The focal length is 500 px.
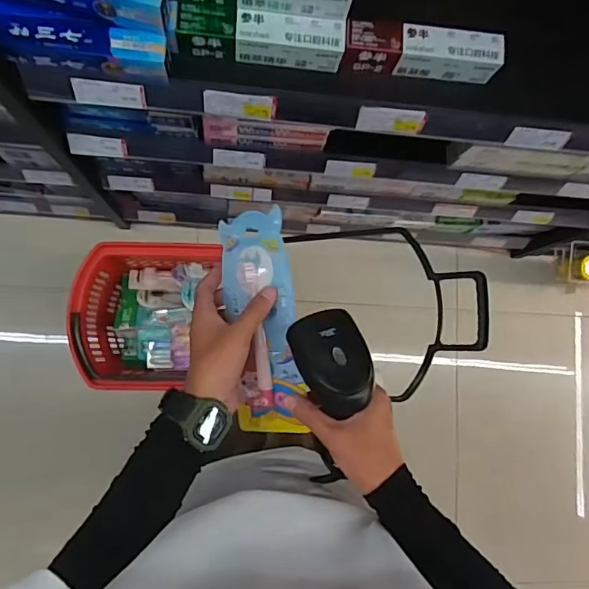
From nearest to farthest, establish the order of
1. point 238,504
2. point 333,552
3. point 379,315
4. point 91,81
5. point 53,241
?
1. point 333,552
2. point 238,504
3. point 91,81
4. point 379,315
5. point 53,241

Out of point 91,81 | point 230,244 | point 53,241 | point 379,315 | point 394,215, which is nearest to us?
point 230,244

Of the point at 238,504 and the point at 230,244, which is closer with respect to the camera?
the point at 238,504

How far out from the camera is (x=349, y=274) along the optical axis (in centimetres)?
164.3

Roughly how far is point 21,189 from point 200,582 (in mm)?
1194

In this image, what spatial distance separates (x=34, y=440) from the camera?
1.652 metres

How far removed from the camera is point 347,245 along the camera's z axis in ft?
5.324

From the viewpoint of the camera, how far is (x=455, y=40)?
26.86 inches

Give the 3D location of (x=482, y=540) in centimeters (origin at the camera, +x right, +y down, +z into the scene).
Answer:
(56.3, 73.8, 149.0)

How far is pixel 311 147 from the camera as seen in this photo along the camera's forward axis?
0.885 m

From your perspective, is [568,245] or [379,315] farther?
[379,315]

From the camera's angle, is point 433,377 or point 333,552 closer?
point 333,552

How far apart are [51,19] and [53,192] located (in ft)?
2.320

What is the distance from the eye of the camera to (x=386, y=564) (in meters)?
0.355

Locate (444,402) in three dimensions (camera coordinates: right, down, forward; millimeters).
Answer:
(450, 325, 1486)

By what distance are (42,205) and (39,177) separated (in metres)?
0.273

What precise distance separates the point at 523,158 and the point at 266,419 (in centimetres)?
68.1

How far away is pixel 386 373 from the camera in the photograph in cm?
140.5

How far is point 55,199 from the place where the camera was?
1.271 metres

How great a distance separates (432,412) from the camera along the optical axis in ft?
4.900

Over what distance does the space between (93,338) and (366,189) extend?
69.4 cm

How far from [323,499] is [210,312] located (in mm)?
201

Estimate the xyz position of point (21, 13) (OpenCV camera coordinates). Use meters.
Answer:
(-0.334, -0.345, 0.609)
